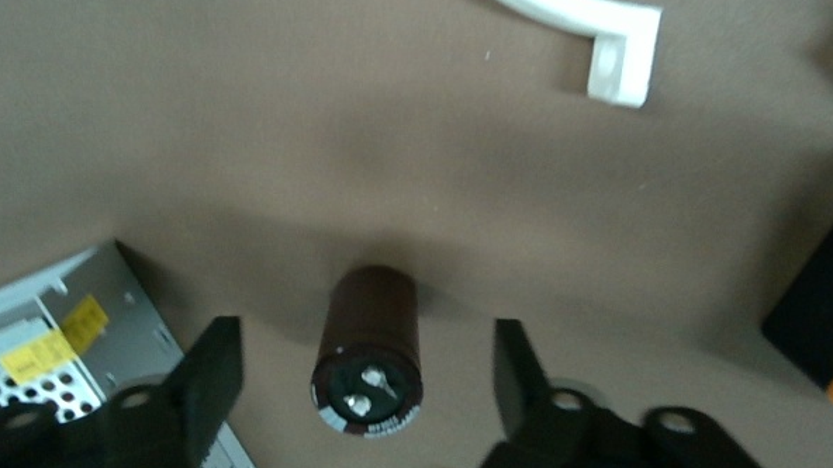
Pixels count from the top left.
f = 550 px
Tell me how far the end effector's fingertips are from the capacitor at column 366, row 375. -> 2.7 centimeters
